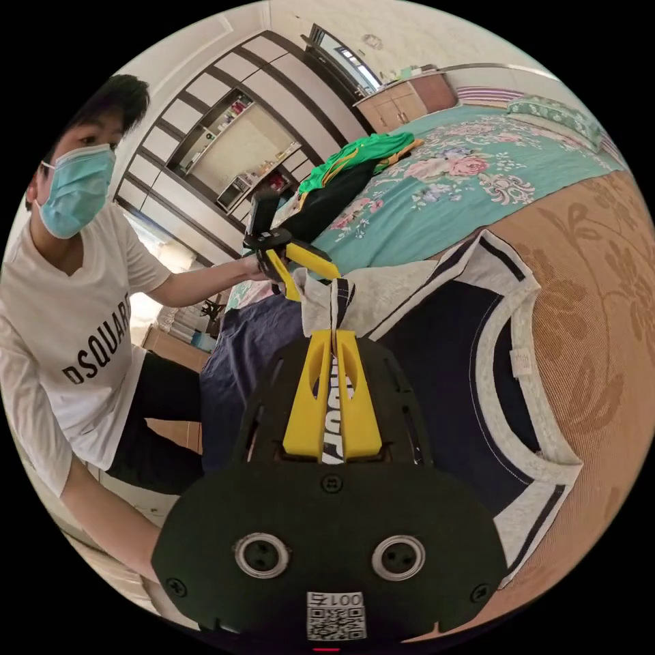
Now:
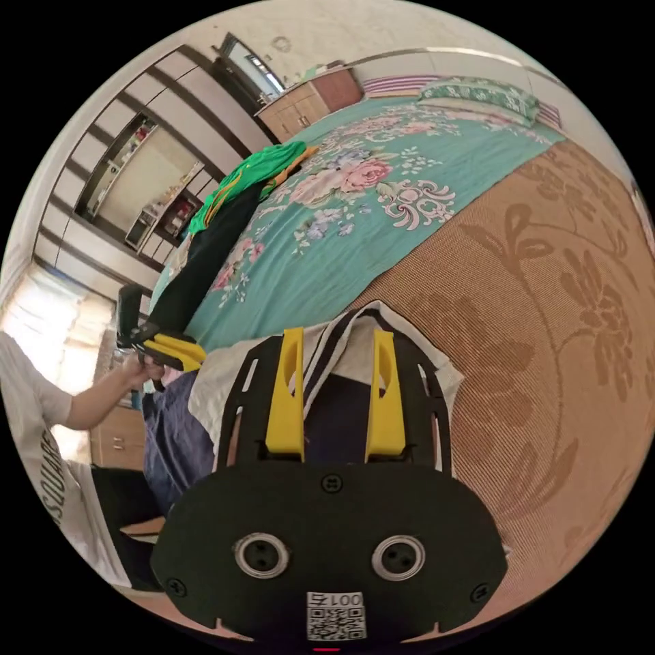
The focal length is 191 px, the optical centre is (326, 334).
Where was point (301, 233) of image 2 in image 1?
[418, 197]
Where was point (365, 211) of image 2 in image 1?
[470, 189]
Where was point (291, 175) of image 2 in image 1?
[402, 158]
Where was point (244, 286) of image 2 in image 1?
[364, 227]
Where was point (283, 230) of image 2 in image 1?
[401, 193]
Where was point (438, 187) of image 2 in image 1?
[523, 182]
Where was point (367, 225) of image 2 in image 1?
[472, 197]
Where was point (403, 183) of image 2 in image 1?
[498, 176]
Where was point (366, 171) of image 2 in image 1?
[469, 164]
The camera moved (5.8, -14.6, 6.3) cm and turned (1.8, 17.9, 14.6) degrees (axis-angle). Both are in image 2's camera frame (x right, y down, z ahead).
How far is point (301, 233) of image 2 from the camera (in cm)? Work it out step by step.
Match in image 1: (418, 197)
Lens distortion: too large to triangulate
Depth ≈ 32.5 cm
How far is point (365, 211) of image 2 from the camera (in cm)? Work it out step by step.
Match in image 1: (470, 189)
Lens distortion: too large to triangulate
Depth ≈ 27.3 cm
